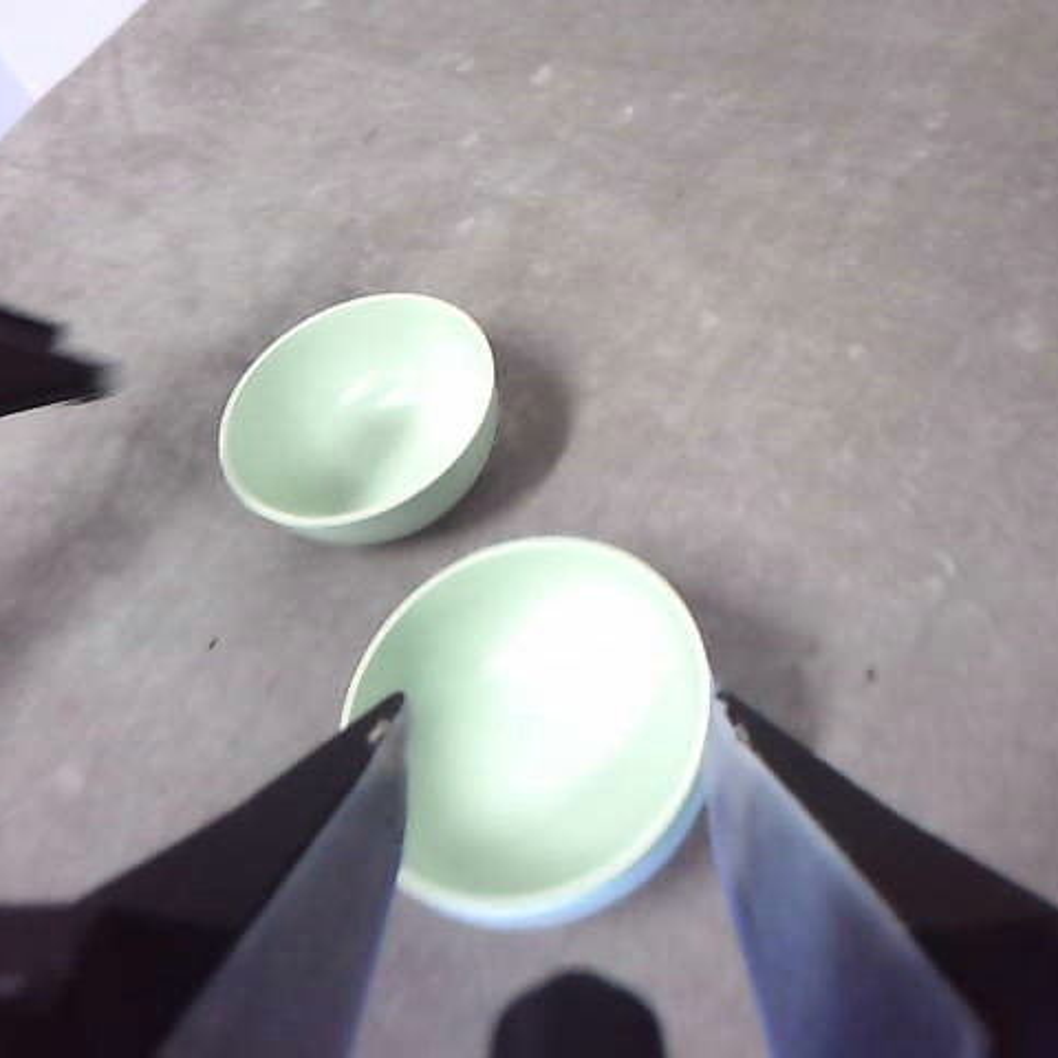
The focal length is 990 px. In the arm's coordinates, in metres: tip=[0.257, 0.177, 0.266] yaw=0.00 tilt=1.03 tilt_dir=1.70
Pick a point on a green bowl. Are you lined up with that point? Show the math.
Green bowl: at (360, 419)
Spot straight below the gripper: (710, 1055)
Gap right in the picture ~ -0.155 m
Gap up in the picture ~ 0.294 m
Picture right, in the arm's axes = (cos(yaw), sin(yaw)) = (cos(0.00), sin(0.00)) = (1.000, 0.000)
Picture up, in the arm's axes = (-sin(yaw), cos(yaw)) = (0.000, 1.000)
Move = gap right * picture right + gap up * picture up = -0.155 * (1.000, 0.000) + 0.294 * (0.000, 1.000) = (-0.155, 0.294) m
Goal = tip + move = (0.257, 0.177) + (-0.155, 0.294) = (0.102, 0.471) m
Length of the move = sqrt((-0.155)**2 + 0.294**2) = 0.332 m
Lined up (within 0.02 m)? 0.332 >= 0.02, so no
